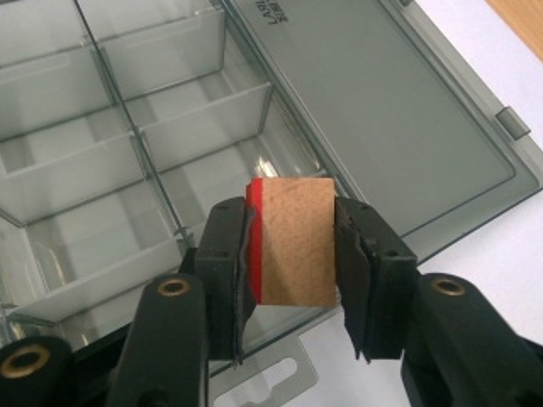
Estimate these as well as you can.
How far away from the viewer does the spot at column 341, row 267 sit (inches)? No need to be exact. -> 3 inches
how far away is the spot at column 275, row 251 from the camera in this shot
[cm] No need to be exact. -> 9 centimetres
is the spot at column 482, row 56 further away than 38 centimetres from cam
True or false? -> false
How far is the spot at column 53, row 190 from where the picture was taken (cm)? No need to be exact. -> 15 centimetres
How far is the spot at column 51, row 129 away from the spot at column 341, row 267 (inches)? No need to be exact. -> 7 inches
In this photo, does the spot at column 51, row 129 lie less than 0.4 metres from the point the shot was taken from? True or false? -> true
